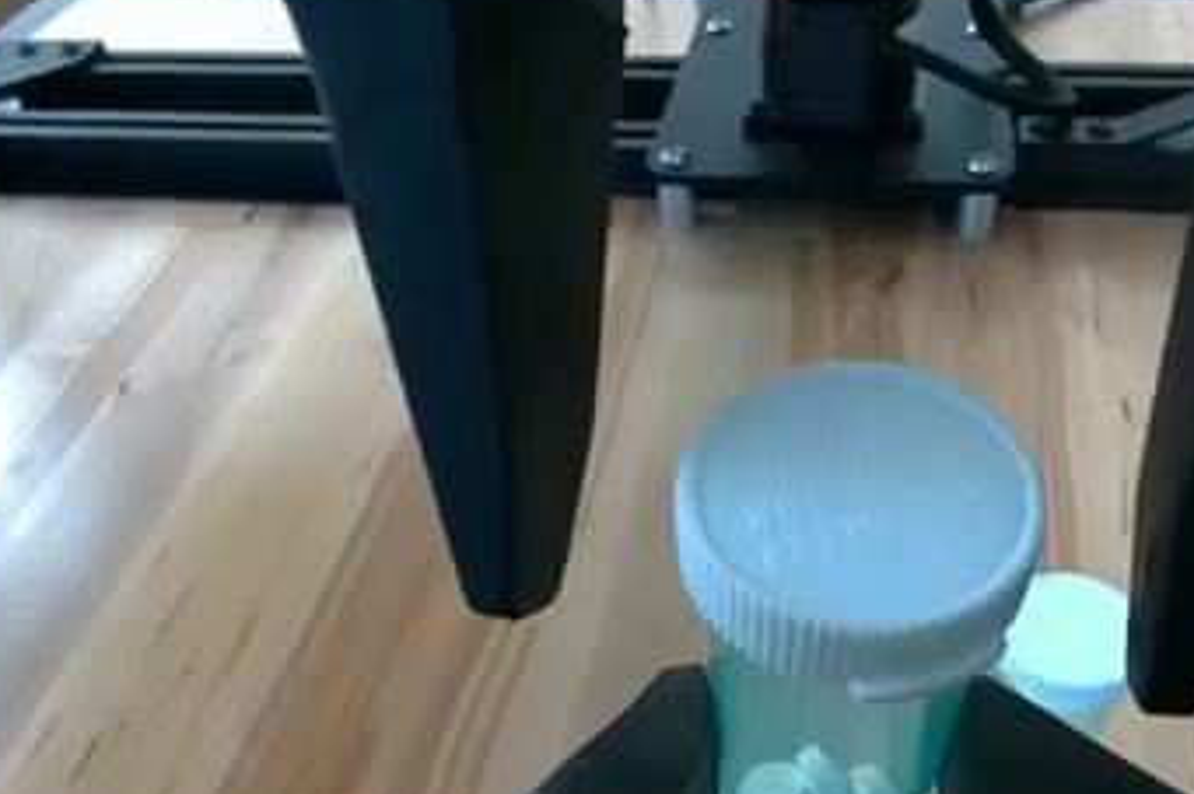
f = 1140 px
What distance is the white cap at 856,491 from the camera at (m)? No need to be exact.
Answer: About 0.08m.
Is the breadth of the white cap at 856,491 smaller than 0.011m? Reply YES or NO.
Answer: NO.
